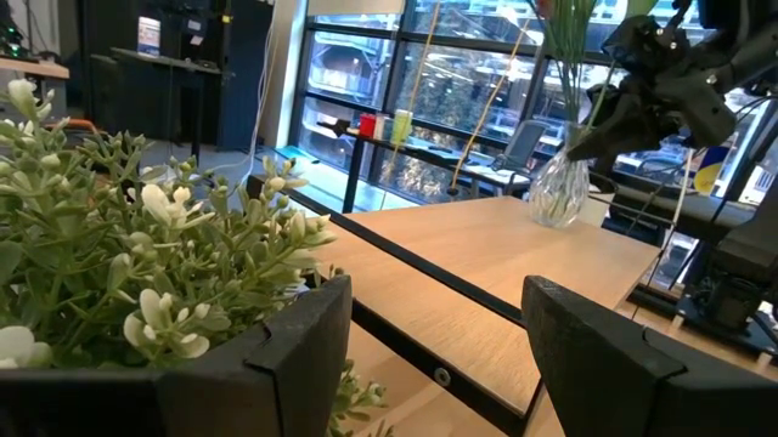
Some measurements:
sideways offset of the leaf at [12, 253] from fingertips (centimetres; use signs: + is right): -9.6
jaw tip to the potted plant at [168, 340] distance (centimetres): 6.4
